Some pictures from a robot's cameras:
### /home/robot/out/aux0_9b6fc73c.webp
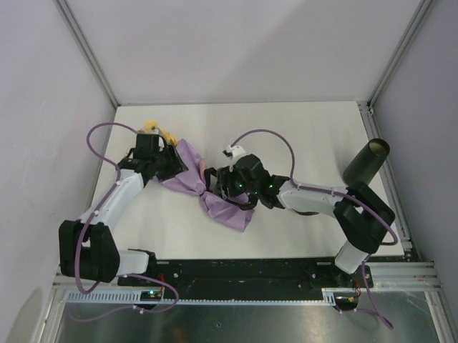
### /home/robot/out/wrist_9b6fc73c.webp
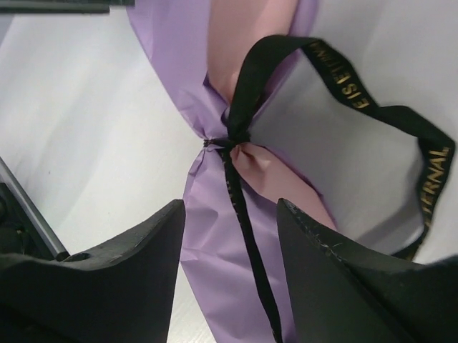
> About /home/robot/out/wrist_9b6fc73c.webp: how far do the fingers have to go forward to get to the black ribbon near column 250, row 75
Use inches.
3 inches
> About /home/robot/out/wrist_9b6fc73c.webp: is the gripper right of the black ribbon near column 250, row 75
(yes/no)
No
